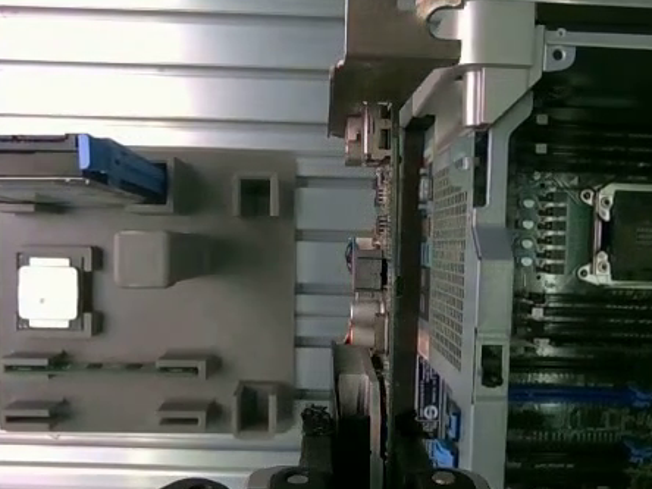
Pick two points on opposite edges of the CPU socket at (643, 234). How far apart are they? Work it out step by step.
Actual size ≈ 7.3 cm
Edge pixels: (642, 287), (644, 186)
Size in the image = √((644 - 642)² + (287 - 186)²) = 101 px
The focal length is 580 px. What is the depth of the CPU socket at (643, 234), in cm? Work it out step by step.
Depth = focal length · actual size / size in the image = 580 · 7.3 / 101 = 41.9 cm
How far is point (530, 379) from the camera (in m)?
0.416
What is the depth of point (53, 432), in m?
0.428
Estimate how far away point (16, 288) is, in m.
0.418
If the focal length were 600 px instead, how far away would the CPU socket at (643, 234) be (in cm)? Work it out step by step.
Depth = focal length · actual size / size in the image = 600 · 7.3 / 101 = 43.4 cm
